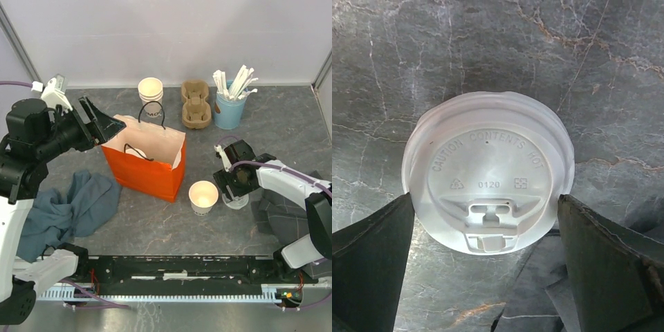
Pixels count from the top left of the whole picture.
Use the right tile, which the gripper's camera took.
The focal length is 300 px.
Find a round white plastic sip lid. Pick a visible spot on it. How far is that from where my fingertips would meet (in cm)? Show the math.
Where the fingertips would meet: pixel (485, 200), depth ≈ 15.0 cm
Round white plastic sip lid: pixel (488, 174), depth ≈ 13.7 cm
Forward = object depth - fingertip depth = 13.7 - 15.0 = -1.3 cm
Right of the fingertips ≈ 0.1 cm
Down from the fingertips ≈ -1.4 cm
Total distance = √(forward² + right² + down²) = √((-1.3)² + 0.1² + (-1.4)²) = 1.9 cm
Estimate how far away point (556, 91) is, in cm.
13.7
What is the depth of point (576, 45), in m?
0.126
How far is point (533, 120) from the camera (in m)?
0.129
